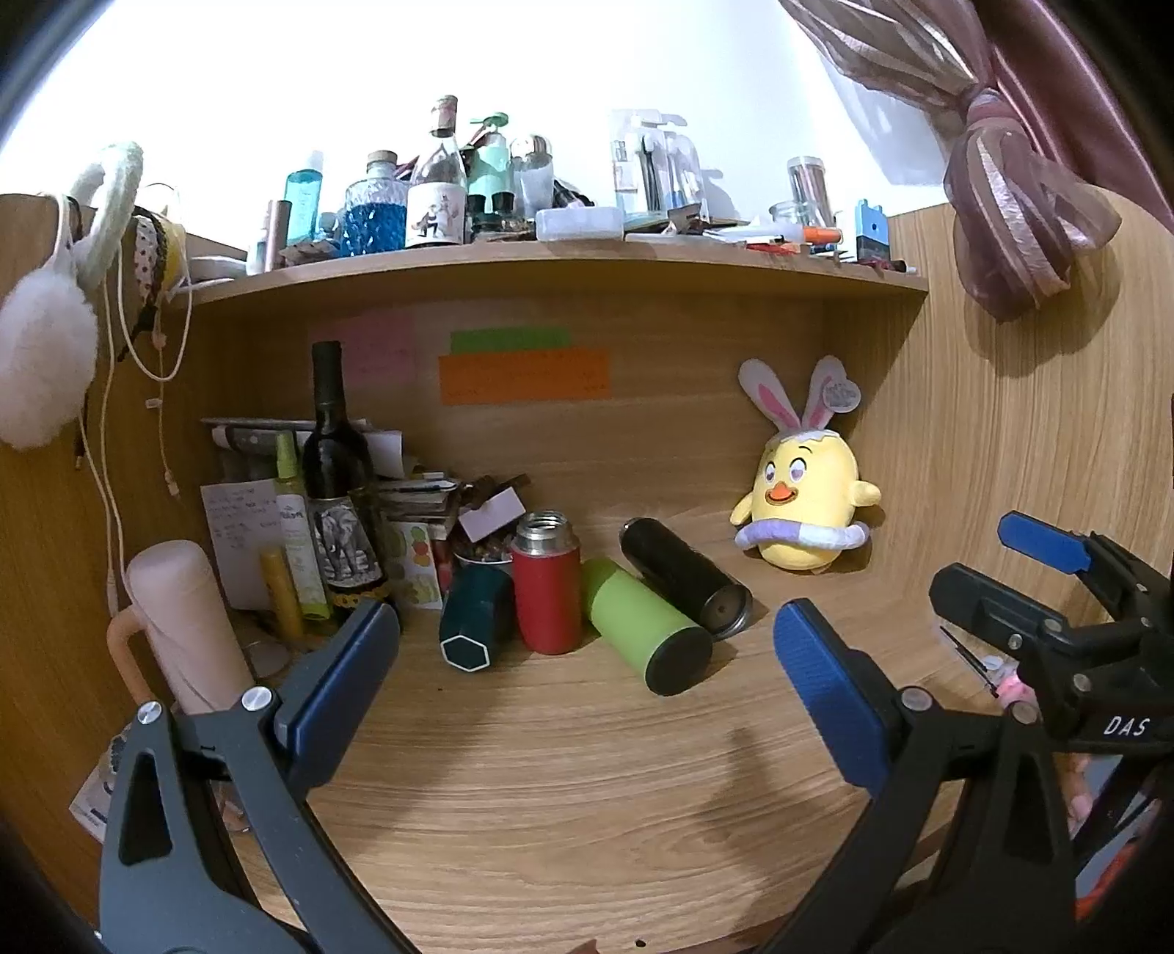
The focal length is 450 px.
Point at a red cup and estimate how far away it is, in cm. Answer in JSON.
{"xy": [545, 588], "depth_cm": 37.6}
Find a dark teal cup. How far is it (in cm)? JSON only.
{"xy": [474, 621], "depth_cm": 36.5}
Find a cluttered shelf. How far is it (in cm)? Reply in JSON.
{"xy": [558, 257], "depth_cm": 30.7}
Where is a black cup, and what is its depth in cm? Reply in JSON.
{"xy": [684, 580], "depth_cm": 43.0}
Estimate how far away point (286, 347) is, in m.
0.47
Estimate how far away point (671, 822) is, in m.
0.21
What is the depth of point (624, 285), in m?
0.45
